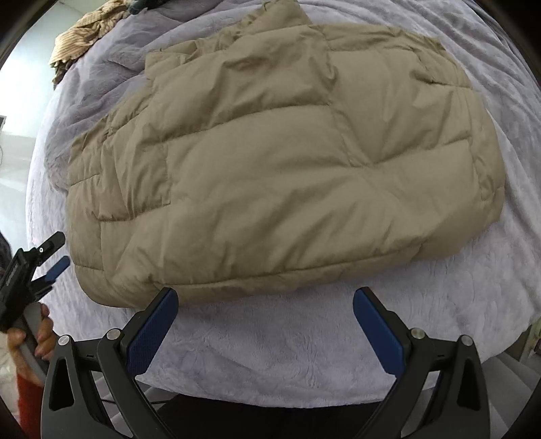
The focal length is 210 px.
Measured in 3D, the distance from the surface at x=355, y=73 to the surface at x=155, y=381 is 0.369 m.
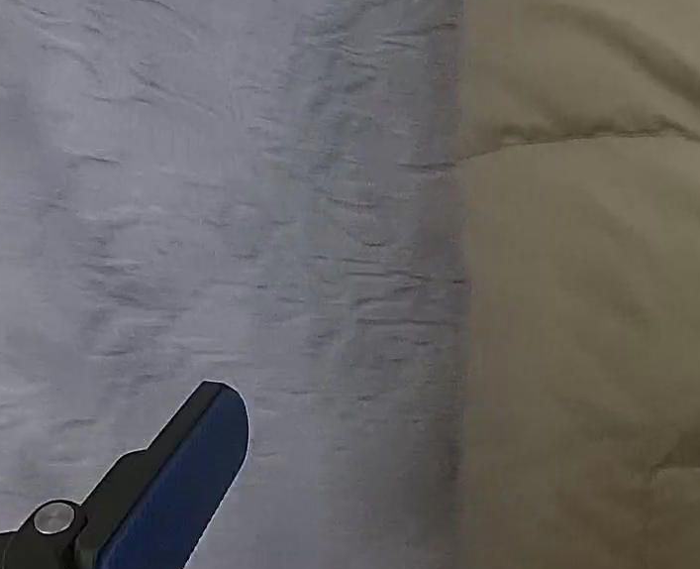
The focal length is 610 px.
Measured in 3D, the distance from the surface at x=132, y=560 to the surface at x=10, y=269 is 0.118 m.
